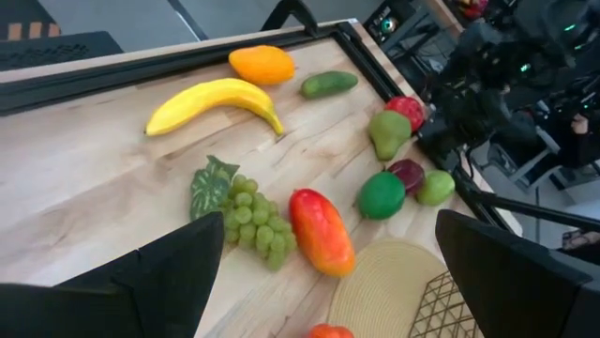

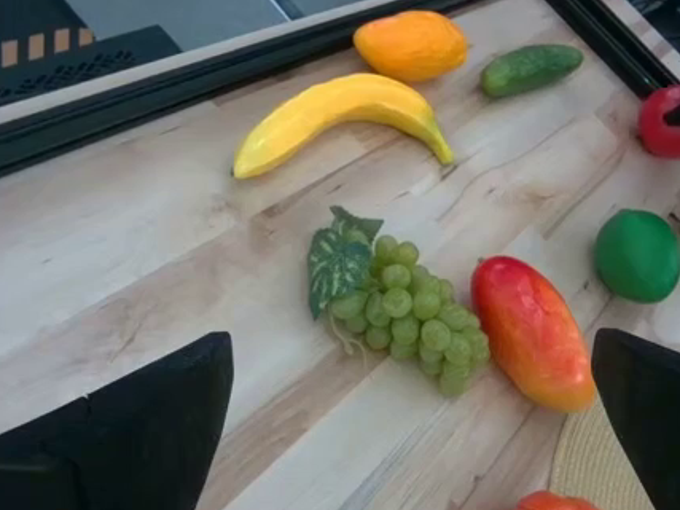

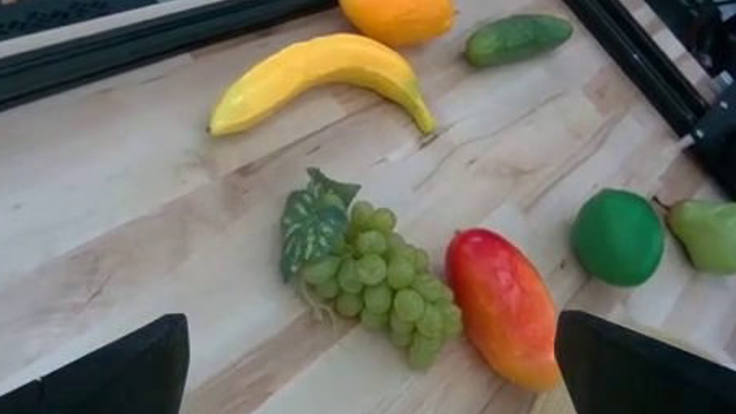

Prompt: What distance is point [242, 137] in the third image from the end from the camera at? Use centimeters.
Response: Looking through the camera, point [242, 137] in the third image from the end is about 42.2 centimetres away.

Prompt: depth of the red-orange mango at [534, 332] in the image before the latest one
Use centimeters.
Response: Looking through the camera, the red-orange mango at [534, 332] in the image before the latest one is about 33.5 centimetres away.

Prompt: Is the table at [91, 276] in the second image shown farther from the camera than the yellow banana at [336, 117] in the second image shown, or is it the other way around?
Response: Comparing the yellow banana at [336, 117] in the second image shown and the table at [91, 276] in the second image shown, the more distant object is the yellow banana.

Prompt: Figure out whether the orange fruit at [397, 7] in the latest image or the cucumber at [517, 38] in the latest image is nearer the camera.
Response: Of the cucumber at [517, 38] in the latest image and the orange fruit at [397, 7] in the latest image, nearest the camera position is the orange fruit.

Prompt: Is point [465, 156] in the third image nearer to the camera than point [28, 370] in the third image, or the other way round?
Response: Of point [465, 156] in the third image and point [28, 370] in the third image, the one nearer the lens is point [28, 370] in the third image.

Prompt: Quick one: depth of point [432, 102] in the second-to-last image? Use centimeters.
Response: Point [432, 102] in the second-to-last image lies at roughly 48.4 centimetres from the camera.

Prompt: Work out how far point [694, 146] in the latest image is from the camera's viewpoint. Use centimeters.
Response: Point [694, 146] in the latest image appears at a camera distance of 66.8 centimetres.

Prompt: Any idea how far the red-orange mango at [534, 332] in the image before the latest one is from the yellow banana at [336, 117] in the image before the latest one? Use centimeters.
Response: Taking depth into account, the red-orange mango at [534, 332] in the image before the latest one and the yellow banana at [336, 117] in the image before the latest one are 21.3 centimetres apart.

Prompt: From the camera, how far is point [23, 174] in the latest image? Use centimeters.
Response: Measured from the camera, point [23, 174] in the latest image is 28.3 centimetres away.

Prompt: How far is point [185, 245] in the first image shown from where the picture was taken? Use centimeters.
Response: The range from the camera to point [185, 245] in the first image shown is 7.8 centimetres.

